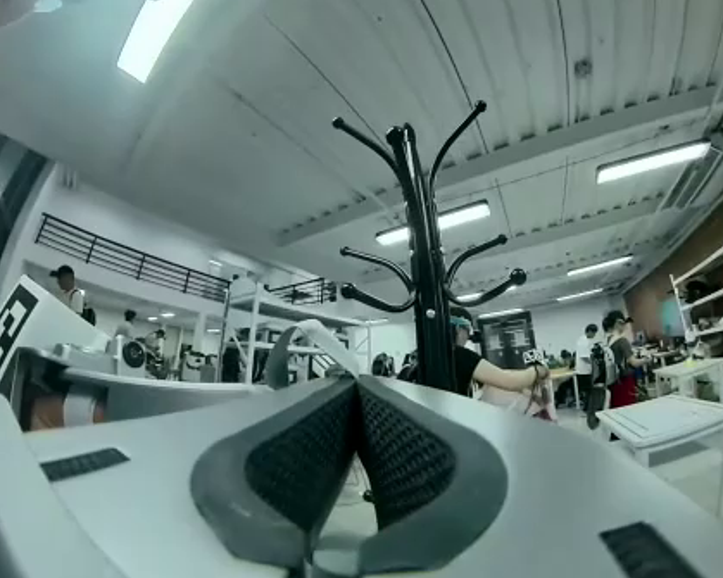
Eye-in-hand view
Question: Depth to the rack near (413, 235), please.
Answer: 41cm

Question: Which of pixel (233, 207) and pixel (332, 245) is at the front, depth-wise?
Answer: Pixel (233, 207)

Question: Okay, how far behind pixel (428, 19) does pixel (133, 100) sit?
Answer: 25cm

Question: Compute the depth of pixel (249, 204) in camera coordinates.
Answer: 272cm

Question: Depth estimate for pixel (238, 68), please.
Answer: 119cm

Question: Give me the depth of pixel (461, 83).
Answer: 134cm

